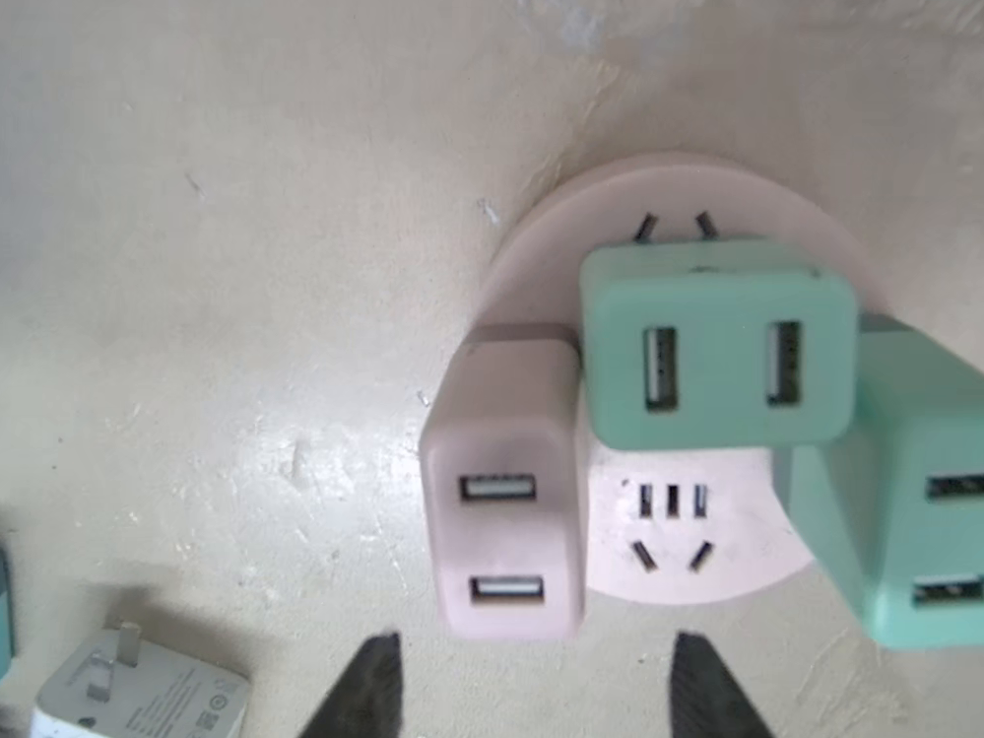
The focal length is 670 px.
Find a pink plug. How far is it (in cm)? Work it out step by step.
Position in the image: (499, 486)
Endpoints: (424, 487), (583, 480)
Size in pixels = √((583 − 424)² + (487 − 480)²) = 159 px
True size ≈ 2.6 cm
Distance from the camera = focal length × true size / size in pixels = 670 × 2.6 / 159 = 11.0 cm
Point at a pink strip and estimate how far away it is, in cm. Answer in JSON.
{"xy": [702, 543], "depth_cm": 16.0}
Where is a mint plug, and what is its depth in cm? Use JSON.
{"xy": [718, 345], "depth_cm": 9.8}
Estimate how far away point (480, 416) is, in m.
0.11
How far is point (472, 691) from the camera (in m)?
0.22
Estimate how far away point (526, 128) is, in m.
0.17
